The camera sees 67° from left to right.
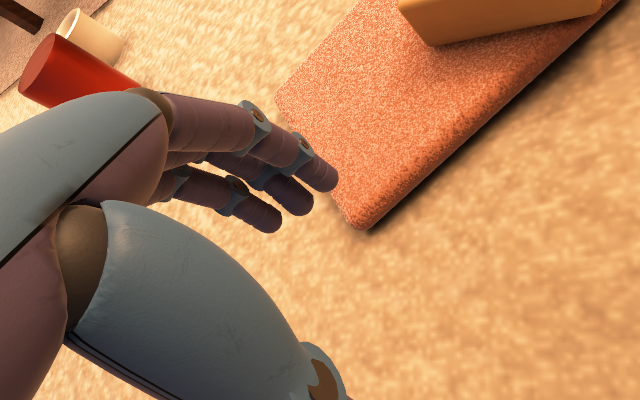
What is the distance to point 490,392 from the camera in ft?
0.984

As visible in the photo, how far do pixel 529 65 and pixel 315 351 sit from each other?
12.10 inches

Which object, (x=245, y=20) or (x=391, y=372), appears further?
(x=245, y=20)

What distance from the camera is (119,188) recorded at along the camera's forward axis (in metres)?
0.098

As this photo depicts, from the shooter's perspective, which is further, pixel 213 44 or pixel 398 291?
pixel 213 44

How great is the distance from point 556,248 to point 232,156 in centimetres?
21.8

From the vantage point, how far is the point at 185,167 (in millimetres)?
201

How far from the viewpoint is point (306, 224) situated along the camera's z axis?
45.7 centimetres

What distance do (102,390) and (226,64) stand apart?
0.440 meters

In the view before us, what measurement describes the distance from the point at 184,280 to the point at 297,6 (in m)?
0.587

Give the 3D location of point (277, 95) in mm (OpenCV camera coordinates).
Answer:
(-46, -112, 523)

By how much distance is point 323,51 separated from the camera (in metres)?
0.500

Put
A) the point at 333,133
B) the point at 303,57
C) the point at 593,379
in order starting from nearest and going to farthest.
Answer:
the point at 593,379 < the point at 333,133 < the point at 303,57

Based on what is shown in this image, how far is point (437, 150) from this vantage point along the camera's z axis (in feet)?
1.211

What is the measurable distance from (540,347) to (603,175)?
0.114m

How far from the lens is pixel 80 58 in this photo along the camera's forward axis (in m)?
0.747

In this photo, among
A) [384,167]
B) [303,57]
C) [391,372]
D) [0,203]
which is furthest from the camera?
[303,57]

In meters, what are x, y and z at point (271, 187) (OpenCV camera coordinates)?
(-0.022, -0.006, 0.222)

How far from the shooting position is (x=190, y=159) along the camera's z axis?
0.182 m

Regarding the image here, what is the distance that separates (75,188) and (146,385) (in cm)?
3.8

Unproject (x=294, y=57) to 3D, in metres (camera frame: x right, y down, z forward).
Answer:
(-0.030, -0.168, 0.574)

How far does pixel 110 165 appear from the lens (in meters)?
0.097

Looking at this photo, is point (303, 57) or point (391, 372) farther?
point (303, 57)
